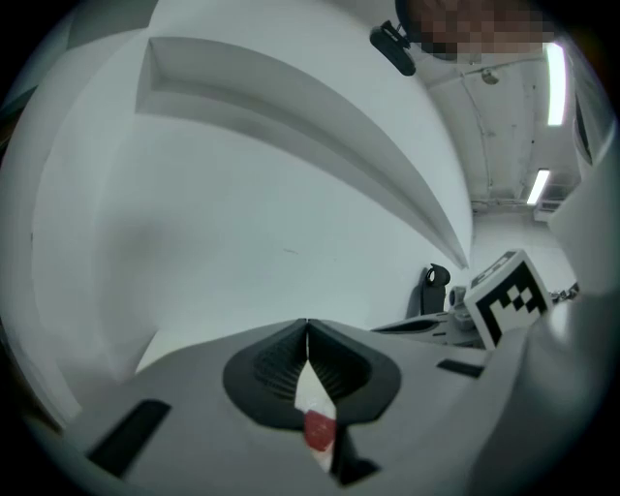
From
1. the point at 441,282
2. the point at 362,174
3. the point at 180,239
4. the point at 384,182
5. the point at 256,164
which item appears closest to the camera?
the point at 180,239

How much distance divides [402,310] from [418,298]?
295 mm

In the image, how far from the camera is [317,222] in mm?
458

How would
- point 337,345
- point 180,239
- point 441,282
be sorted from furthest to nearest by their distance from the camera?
point 441,282
point 180,239
point 337,345

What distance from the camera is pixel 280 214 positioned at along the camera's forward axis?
39.6 centimetres

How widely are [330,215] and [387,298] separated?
57.5 cm

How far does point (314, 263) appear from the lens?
18.31 inches

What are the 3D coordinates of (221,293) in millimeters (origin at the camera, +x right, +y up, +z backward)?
(-230, -116, -335)

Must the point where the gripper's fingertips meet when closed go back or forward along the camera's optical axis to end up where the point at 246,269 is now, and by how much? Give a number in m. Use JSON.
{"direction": "forward", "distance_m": 0.254}

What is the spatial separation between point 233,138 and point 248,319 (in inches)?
19.71

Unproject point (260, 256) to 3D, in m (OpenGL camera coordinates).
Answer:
(-0.134, -0.022, -0.379)

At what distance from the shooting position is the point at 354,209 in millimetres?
532

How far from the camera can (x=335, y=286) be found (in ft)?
1.699

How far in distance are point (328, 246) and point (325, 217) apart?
0.098m

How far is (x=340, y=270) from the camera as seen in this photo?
52.3cm

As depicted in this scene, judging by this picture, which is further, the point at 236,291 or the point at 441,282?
the point at 441,282

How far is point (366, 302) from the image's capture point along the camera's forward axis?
24.50 inches

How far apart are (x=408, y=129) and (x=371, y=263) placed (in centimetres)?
62.4

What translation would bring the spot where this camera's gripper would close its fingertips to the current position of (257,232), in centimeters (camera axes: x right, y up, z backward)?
(-14.8, 9.3, -26.0)

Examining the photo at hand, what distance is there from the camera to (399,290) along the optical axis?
2.559 ft

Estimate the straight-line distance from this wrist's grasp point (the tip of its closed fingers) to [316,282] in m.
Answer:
0.370

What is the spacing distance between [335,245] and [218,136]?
1.585 ft

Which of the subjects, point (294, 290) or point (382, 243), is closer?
point (294, 290)

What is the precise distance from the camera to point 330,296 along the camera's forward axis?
51.2cm

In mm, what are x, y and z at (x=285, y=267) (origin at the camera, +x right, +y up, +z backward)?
(-73, -58, -418)

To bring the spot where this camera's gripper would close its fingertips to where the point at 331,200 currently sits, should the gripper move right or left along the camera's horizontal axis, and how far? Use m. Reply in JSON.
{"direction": "right", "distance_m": 0.065}

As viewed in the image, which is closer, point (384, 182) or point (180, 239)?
point (180, 239)
